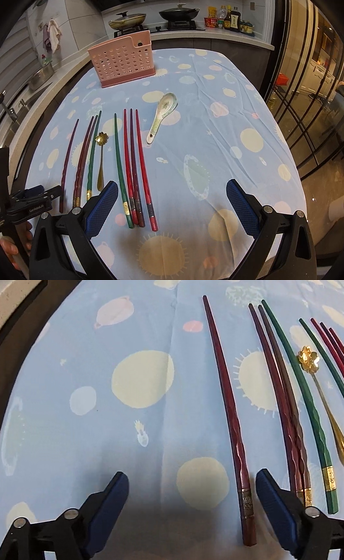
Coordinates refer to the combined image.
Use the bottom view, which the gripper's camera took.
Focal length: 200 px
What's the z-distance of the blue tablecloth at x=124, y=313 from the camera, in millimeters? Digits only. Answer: 187
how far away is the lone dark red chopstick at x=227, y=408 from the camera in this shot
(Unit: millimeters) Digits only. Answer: 143
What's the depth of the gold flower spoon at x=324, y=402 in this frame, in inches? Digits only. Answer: 5.7
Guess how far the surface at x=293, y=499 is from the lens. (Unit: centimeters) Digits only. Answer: 7.6
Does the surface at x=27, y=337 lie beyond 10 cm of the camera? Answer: Yes.
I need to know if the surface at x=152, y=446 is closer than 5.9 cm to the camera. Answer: No.
